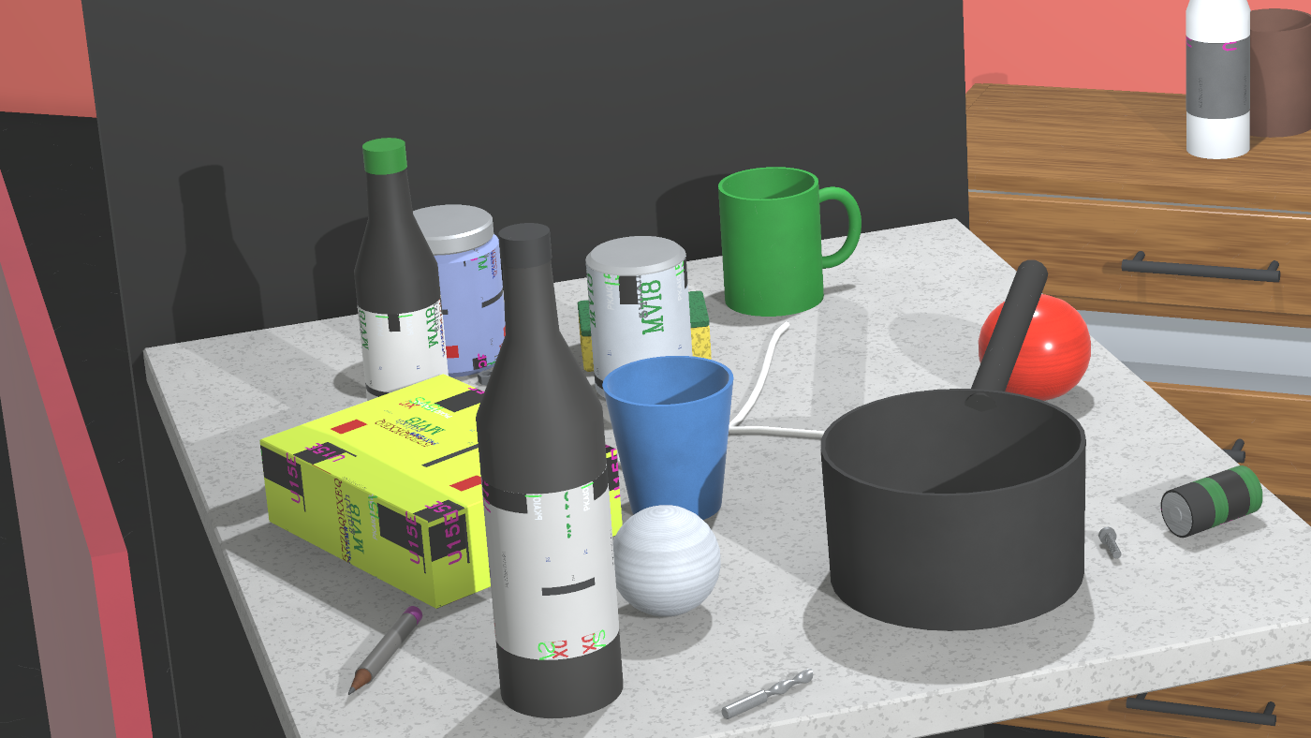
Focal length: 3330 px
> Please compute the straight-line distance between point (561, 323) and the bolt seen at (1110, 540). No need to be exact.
About 0.6 m.
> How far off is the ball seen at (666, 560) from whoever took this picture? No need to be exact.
Depth: 2.1 m.
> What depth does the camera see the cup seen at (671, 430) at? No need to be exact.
About 2.2 m.
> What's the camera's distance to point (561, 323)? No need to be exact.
It's about 2.6 m away.
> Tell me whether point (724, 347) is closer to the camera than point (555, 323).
no
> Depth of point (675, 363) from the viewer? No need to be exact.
The camera is 2.3 m from point (675, 363).
